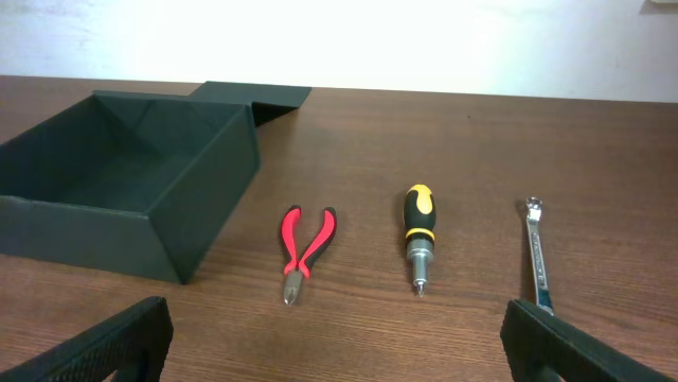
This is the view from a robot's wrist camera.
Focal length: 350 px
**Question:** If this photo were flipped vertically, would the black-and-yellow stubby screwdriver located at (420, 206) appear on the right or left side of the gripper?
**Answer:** right

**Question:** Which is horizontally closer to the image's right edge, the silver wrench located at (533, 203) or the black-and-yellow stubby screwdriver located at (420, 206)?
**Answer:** the silver wrench

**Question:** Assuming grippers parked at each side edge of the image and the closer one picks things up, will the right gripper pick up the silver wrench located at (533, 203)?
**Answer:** yes

